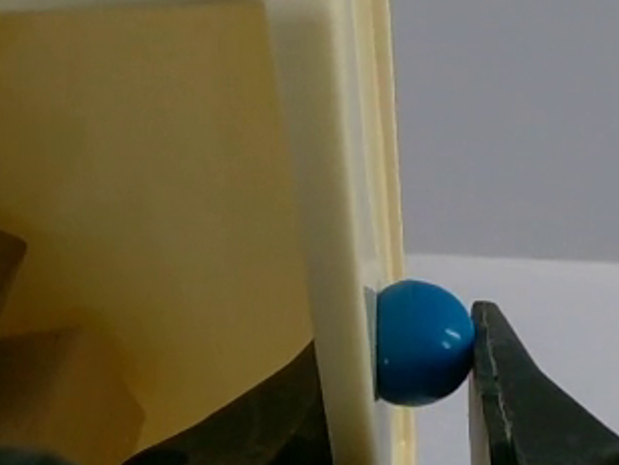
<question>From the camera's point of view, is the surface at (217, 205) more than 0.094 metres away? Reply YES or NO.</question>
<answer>YES</answer>
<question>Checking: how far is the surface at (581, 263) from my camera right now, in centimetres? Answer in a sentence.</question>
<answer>The camera sees the surface at (581, 263) at a depth of 78.3 centimetres.</answer>
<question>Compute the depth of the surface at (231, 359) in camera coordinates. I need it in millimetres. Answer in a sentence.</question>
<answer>Measured from the camera, the surface at (231, 359) is 191 millimetres away.</answer>
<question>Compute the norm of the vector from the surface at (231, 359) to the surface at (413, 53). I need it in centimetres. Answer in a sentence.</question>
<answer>The 3D distance between the surface at (231, 359) and the surface at (413, 53) comes to 45.1 centimetres.</answer>
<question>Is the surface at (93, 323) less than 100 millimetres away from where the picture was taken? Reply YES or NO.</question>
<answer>NO</answer>
